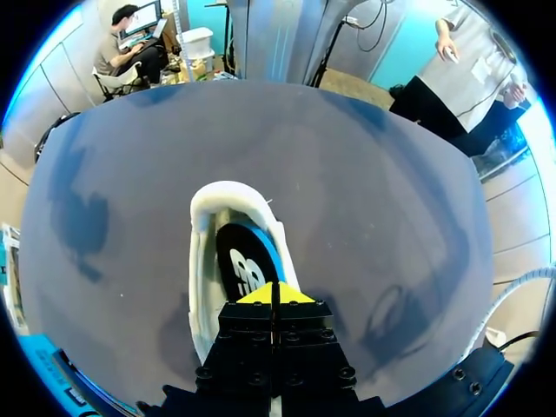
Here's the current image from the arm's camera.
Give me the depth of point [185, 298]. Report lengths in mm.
176
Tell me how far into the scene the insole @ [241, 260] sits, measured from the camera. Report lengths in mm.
119
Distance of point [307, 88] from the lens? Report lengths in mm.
304
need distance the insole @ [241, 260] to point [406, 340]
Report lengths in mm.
292
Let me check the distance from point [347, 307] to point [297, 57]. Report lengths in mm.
688
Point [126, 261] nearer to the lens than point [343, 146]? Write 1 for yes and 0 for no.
1
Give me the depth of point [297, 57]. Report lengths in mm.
451
